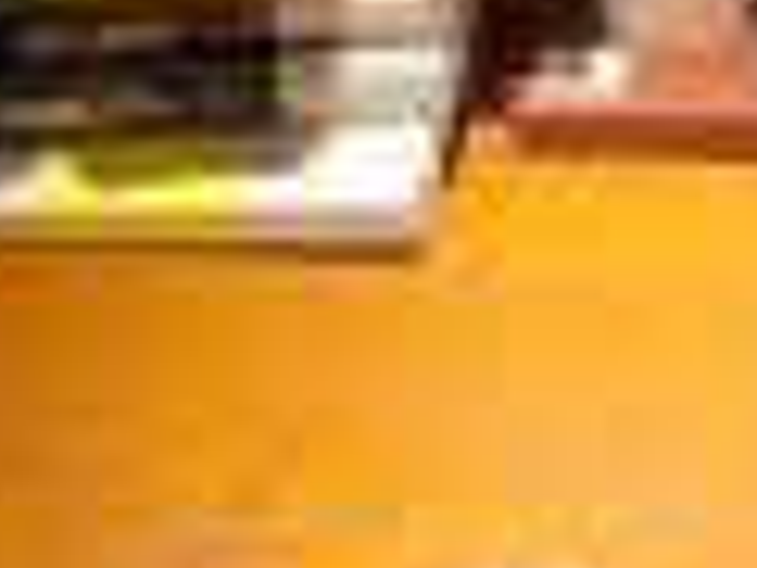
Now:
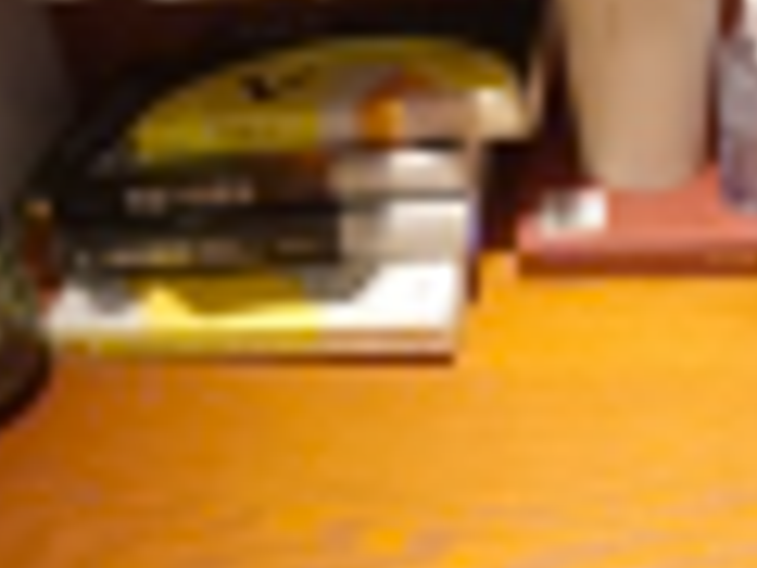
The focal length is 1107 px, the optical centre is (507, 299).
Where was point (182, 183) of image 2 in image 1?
[87, 21]
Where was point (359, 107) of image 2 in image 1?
out of view
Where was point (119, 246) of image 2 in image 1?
[6, 101]
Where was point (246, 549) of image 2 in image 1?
[125, 507]
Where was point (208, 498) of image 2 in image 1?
[84, 433]
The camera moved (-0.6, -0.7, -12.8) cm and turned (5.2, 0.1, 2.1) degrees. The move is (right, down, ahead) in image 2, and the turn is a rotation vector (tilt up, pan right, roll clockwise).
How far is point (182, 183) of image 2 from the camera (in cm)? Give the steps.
Match in image 1: (87, 21)
Lens distortion: too large to triangulate
Depth ~ 53.9 cm
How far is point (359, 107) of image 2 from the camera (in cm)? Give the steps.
Match in image 1: out of view, so can't triangulate
Depth ~ 52.8 cm
